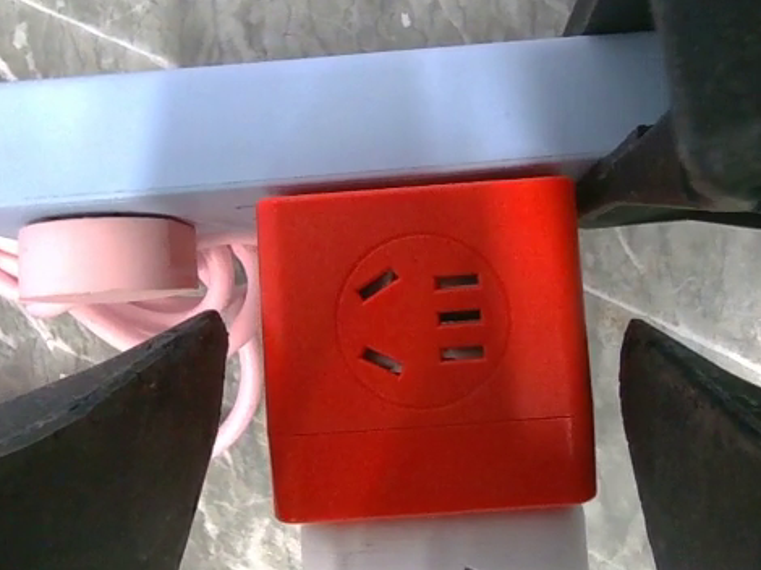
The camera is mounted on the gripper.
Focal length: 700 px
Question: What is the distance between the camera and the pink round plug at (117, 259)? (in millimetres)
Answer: I'd estimate 133 millimetres.

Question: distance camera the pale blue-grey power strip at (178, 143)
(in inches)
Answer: Maybe 5.2 inches.

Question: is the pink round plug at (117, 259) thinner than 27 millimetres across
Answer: Yes

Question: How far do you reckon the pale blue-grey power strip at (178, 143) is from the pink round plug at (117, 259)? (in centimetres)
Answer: ~2.5 centimetres

